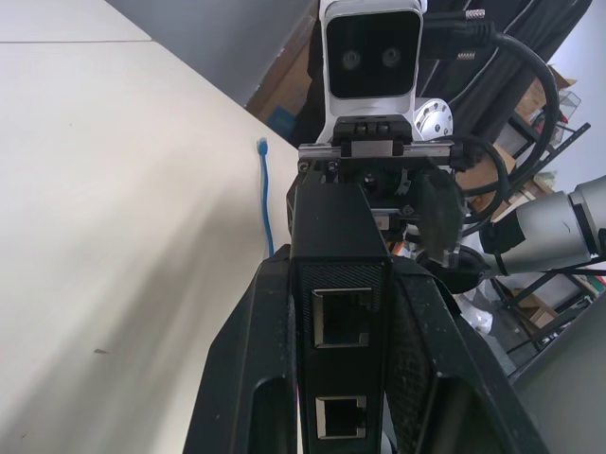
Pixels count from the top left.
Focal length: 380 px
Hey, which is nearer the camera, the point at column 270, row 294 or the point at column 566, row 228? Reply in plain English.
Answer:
I'd say the point at column 270, row 294.
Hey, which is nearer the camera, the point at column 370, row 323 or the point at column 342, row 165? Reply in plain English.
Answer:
I'd say the point at column 370, row 323.
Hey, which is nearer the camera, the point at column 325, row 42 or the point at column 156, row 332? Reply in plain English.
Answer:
I'd say the point at column 325, row 42.
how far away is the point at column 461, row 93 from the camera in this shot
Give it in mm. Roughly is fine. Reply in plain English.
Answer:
Depth: 798 mm.
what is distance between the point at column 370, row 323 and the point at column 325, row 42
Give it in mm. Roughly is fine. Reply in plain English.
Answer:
Roughly 125 mm.
